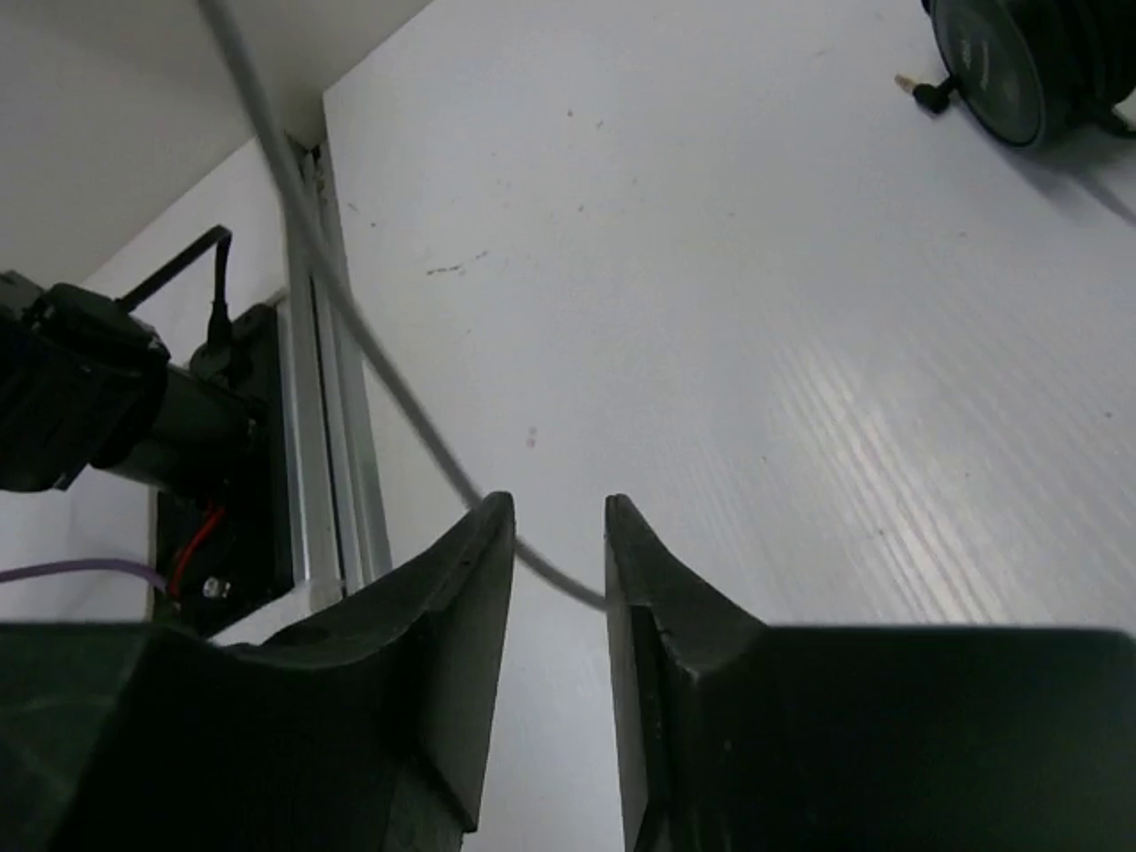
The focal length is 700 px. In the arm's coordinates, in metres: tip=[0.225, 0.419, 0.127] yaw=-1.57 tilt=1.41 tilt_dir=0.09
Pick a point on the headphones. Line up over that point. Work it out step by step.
Headphones: pixel (1039, 70)
Going straight down, the gripper lands at: (719, 616)
Offset right in the image ≈ 0.127 m
Offset up in the image ≈ 0.132 m
Image right, in the arm's axes = (cos(yaw), sin(yaw)) = (cos(-1.57), sin(-1.57)) = (0.001, -1.000)
Image up, in the arm's axes = (-sin(yaw), cos(yaw)) = (1.000, 0.001)
Move = offset right * image right + offset up * image up = 0.127 * (0.001, -1.000) + 0.132 * (1.000, 0.001) = (0.132, -0.127) m
New position = tip + move = (0.225, 0.419) + (0.132, -0.127) = (0.357, 0.292) m
Distance to move = sqrt(0.132^2 + (-0.127)^2) = 0.183 m
Already lined up (within 0.02 m)? 0.183 >= 0.02, so no
